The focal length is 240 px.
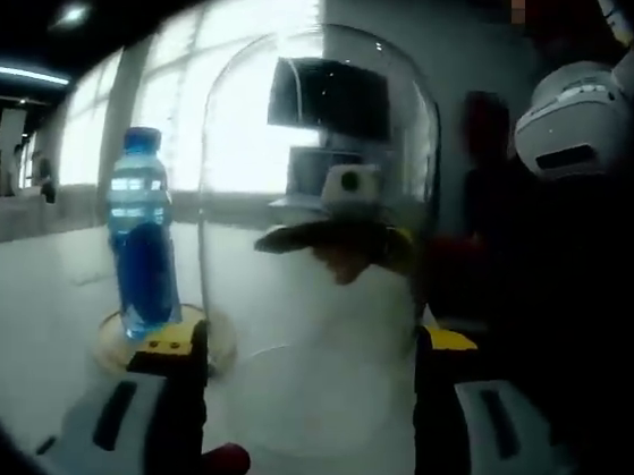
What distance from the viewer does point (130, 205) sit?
0.506 feet

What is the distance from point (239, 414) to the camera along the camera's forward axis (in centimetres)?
15.3

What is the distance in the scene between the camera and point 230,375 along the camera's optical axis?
19.9cm

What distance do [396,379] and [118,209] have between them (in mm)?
305

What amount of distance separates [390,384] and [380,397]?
0.069 ft

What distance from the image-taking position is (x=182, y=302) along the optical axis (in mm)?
341

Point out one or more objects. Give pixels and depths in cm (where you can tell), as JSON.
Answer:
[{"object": "Mizone bottle", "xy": [143, 239], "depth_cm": 16.7}, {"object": "clear glass dome cover", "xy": [315, 245]}]

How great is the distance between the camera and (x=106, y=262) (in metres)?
0.44

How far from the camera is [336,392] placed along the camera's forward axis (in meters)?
0.19

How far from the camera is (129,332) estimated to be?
7.13 inches

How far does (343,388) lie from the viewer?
198mm

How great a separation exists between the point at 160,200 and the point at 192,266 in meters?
0.41

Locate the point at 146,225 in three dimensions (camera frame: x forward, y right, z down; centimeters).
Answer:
(16.7, -14.4, -0.9)

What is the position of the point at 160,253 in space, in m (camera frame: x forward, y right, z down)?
(0.183, -0.141, 0.016)
